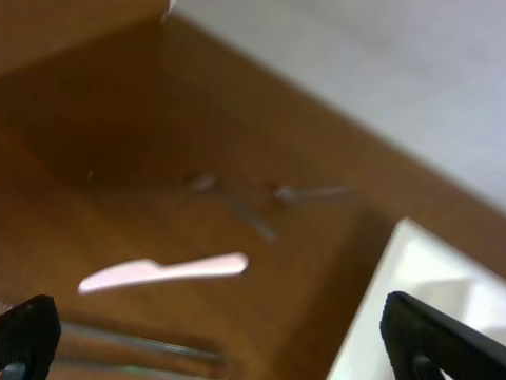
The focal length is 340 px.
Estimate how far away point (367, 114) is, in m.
0.57
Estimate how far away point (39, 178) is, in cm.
40.6
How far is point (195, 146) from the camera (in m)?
0.48
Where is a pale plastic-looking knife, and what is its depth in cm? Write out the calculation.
Pixel: (166, 271)
Endpoints: (82, 280), (247, 260)
Size in pixels = √((247 - 82)² + (280 - 260)²) = 166 px
Real size ≈ 17.5 cm
Distance = focal length · real size / size in pixels = 340 · 17.5 / 166 = 35.8 cm
